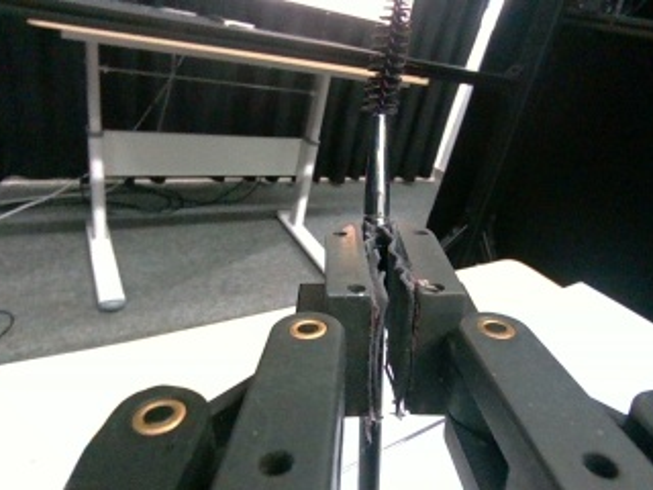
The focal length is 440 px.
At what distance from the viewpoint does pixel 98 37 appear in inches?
34.71

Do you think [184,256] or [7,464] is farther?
[184,256]

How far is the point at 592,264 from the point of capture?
1.190 meters

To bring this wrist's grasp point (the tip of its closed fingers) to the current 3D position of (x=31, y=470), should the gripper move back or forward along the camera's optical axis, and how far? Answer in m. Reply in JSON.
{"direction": "forward", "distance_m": 0.126}

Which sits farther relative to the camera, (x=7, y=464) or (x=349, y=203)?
(x=349, y=203)

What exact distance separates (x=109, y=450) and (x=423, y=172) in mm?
2797

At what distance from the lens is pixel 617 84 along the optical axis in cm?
111.4

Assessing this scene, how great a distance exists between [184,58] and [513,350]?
5.958ft

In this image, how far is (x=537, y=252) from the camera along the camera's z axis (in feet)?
4.431

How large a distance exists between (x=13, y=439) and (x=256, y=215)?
172.8 centimetres

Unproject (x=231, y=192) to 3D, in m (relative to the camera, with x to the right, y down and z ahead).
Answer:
(-0.452, -0.248, 2.125)

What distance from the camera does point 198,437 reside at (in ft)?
0.175

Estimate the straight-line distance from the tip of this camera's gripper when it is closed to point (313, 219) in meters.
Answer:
1.931

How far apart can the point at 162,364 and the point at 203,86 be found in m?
1.598

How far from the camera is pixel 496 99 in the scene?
4.346 ft

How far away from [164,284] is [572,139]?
4.249 feet

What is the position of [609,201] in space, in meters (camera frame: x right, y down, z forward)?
(0.740, -0.115, 1.139)

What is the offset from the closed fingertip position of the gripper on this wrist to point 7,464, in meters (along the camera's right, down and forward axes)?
(-0.194, 0.118, 0.141)

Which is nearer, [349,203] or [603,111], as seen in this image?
[603,111]

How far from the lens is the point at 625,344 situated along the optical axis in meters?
0.464

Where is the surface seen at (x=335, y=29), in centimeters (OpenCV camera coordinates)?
(3.7, -86.0, 176.5)

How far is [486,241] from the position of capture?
1514 millimetres

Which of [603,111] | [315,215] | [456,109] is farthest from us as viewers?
[456,109]

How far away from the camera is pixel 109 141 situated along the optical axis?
4.634 feet

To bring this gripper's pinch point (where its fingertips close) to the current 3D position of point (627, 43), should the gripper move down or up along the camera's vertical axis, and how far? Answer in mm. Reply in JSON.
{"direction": "up", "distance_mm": 512}

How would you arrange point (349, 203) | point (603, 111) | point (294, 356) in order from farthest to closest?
1. point (349, 203)
2. point (603, 111)
3. point (294, 356)

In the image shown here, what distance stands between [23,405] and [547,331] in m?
0.460
